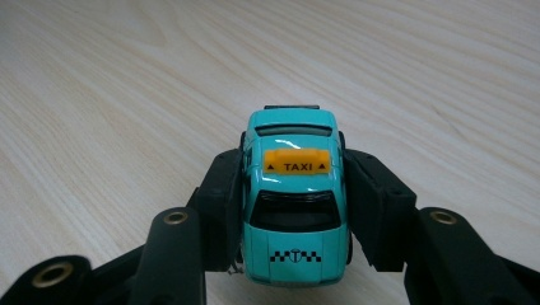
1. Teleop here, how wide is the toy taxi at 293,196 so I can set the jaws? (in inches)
Close to 1.2 in.
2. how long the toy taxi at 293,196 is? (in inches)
My estimate is 2.2 in.
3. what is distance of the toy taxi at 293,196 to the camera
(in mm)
About 79 mm from the camera.
